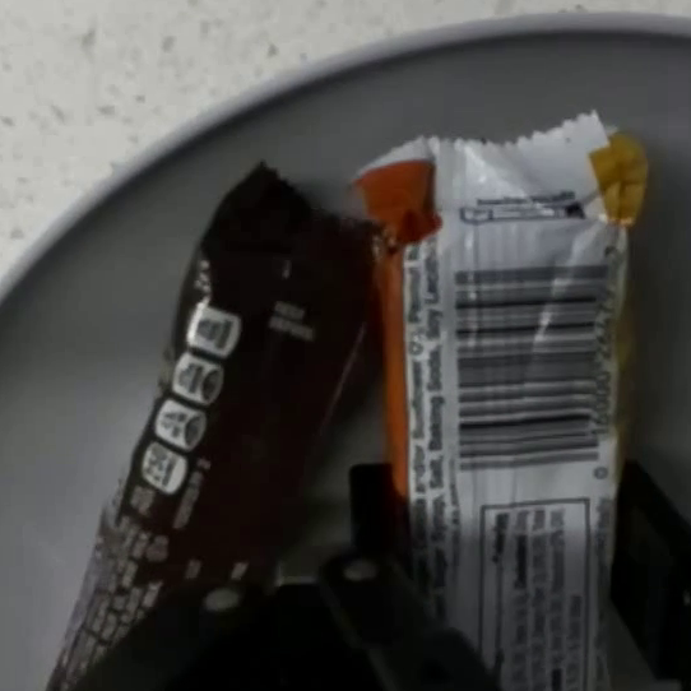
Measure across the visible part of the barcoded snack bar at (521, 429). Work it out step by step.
Actual size ≈ 3.9 cm
Opposite edges: (387, 445), (627, 417)
Size in pixels = √((627 − 387)² + (445 − 417)²) = 242 px
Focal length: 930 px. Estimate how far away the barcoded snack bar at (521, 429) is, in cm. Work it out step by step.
Distance = focal length × actual size / size in pixels = 930 × 3.9 / 242 = 15.0 cm
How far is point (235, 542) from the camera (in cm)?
16.2
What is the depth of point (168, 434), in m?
0.155
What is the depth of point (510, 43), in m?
0.149
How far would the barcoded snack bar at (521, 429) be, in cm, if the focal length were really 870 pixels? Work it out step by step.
Distance = focal length × actual size / size in pixels = 870 × 3.9 / 242 = 14.0 cm
